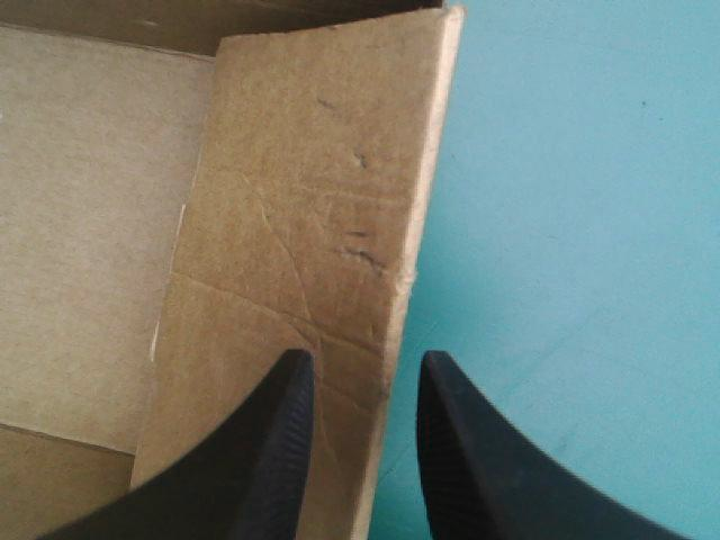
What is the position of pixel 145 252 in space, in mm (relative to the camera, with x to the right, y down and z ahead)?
(-92, 4, 240)

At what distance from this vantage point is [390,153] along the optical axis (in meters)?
0.128

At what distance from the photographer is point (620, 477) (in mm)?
231

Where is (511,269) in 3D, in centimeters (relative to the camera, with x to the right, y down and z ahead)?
(6.3, 1.1, 23.2)

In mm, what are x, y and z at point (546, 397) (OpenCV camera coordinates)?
(78, 64, 232)

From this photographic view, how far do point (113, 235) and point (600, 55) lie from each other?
0.709ft

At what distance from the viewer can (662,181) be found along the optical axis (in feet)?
0.741

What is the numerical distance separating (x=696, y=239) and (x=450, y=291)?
10.0 centimetres

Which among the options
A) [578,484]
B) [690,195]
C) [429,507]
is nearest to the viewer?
[578,484]

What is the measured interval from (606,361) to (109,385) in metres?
0.211

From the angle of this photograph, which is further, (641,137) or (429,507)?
(641,137)

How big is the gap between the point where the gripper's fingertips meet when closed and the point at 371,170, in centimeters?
5.1

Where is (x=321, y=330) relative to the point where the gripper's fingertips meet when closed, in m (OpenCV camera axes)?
(-0.011, -0.011, 0.017)

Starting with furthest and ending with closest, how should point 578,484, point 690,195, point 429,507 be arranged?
point 690,195 > point 429,507 > point 578,484

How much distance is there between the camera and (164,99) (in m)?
0.236

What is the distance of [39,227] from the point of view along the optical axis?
243mm

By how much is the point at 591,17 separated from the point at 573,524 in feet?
0.710

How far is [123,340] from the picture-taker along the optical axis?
0.243 m

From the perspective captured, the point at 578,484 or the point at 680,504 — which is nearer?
the point at 578,484

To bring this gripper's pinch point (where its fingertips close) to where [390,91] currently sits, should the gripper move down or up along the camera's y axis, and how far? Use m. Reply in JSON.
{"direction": "up", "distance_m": 0.068}

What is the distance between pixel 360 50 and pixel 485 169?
0.346 ft

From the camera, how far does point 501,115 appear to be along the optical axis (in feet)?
0.755

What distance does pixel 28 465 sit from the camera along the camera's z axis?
0.749ft

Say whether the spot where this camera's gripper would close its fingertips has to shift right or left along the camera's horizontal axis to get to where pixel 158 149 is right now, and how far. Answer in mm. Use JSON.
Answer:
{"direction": "left", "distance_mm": 87}

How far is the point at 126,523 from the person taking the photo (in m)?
0.060

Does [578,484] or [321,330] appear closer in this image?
[578,484]

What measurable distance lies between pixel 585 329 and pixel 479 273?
0.158ft
